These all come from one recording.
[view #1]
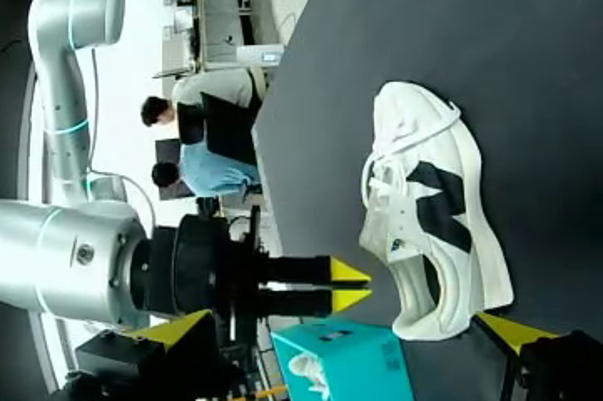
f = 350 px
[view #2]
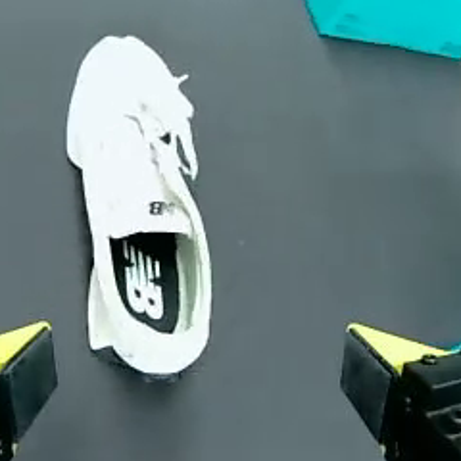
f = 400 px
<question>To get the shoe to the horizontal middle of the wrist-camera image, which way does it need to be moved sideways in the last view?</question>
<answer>right</answer>
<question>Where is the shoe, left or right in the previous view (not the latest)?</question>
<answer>right</answer>
